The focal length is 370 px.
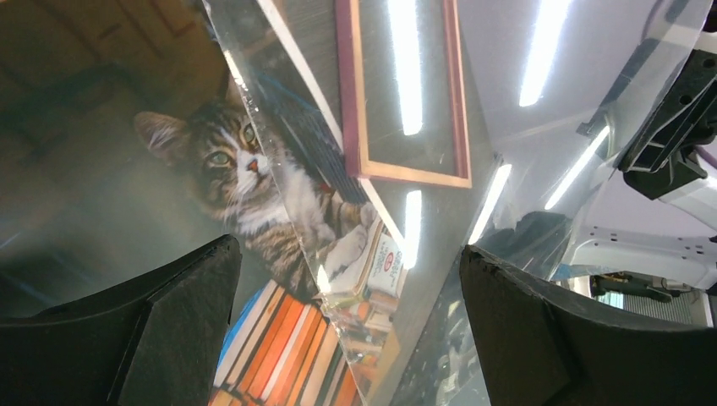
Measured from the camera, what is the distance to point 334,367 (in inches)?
13.29

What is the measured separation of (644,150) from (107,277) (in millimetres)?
417

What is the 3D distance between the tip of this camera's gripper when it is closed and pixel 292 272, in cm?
17.0

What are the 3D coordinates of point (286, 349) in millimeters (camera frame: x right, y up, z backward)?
(-58, -118, -293)

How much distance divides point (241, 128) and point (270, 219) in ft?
0.243

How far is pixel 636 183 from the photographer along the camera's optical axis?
42.5cm

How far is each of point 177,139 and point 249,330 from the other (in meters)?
0.143

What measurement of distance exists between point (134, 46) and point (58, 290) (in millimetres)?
145

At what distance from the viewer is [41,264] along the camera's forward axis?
17.7 centimetres

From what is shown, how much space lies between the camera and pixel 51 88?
0.610 ft

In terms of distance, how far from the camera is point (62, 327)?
0.058 meters

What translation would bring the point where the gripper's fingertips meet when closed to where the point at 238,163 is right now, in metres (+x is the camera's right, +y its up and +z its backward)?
(-0.087, 0.048, -0.123)

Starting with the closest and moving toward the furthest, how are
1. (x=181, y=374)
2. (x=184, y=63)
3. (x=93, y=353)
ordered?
(x=93, y=353) < (x=181, y=374) < (x=184, y=63)

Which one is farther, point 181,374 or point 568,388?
point 181,374

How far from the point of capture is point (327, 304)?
33.6 centimetres

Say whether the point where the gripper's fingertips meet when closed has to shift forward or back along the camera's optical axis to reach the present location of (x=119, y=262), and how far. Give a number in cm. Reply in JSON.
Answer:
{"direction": "forward", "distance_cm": 5.5}

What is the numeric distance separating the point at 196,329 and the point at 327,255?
0.235 m

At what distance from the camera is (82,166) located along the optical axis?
0.636 ft

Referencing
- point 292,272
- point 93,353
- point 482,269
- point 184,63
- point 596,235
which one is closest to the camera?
point 93,353

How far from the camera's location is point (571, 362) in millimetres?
73

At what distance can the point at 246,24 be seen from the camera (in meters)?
0.290

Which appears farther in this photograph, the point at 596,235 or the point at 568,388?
the point at 596,235

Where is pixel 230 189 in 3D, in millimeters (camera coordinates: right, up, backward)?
(-93, 11, -265)

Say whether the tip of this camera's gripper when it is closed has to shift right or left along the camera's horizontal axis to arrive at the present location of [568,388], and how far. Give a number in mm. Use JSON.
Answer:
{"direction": "right", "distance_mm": 46}

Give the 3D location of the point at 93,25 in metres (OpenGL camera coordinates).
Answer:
(-0.149, 0.100, -0.203)

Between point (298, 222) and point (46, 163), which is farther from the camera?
point (298, 222)

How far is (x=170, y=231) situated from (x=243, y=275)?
0.205ft
